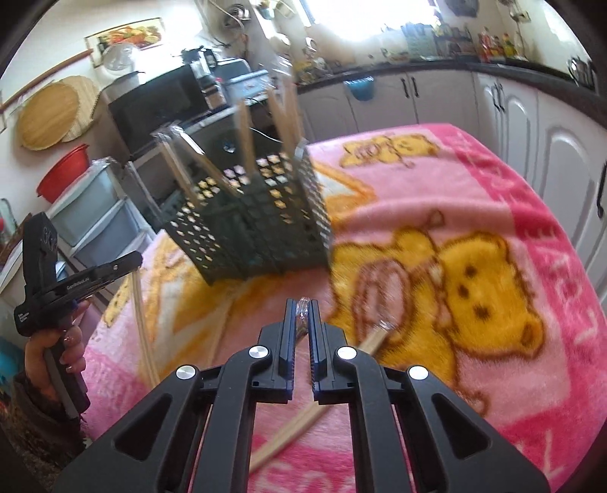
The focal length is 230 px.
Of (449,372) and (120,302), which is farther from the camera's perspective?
(120,302)

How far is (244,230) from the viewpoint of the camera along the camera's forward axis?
0.230 m

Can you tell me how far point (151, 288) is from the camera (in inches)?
13.92

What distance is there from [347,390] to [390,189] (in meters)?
0.308

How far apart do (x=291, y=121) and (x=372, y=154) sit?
0.281 m

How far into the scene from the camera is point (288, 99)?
0.195m

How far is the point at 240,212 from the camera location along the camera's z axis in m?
0.211

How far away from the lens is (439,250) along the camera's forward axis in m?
0.208

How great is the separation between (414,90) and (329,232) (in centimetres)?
132.8

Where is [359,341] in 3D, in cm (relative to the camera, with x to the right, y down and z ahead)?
(4.7, 7.4, 17.4)

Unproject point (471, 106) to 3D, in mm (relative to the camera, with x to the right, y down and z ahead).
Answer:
(993, -832, 882)

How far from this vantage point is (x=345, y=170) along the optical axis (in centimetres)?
41.2

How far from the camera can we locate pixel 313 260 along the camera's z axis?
24.7 cm

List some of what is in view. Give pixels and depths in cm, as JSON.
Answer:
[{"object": "basket", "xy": [250, 224], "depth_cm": 22.0}, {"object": "blanket", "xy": [493, 234], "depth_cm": 18.7}, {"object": "microwave", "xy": [151, 110], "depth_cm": 64.6}]

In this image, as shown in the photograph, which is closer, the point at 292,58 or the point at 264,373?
the point at 264,373

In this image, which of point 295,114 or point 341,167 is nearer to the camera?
point 295,114

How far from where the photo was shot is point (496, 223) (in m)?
0.190

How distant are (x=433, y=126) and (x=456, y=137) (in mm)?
111
